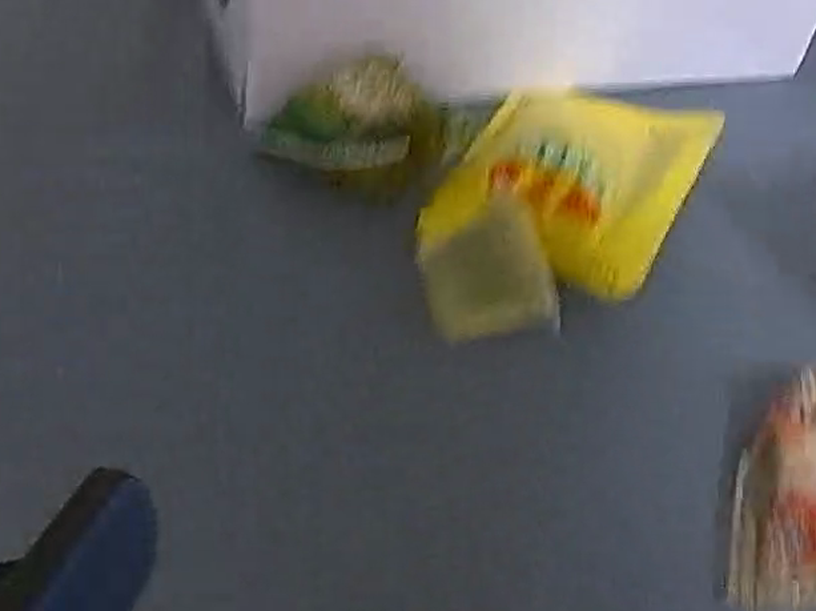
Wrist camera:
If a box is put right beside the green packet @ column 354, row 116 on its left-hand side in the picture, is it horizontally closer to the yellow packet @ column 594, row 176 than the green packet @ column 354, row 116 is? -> no
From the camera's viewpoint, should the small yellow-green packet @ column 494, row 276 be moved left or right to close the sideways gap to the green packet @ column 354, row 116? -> left
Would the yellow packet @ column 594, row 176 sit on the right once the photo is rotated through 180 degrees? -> no
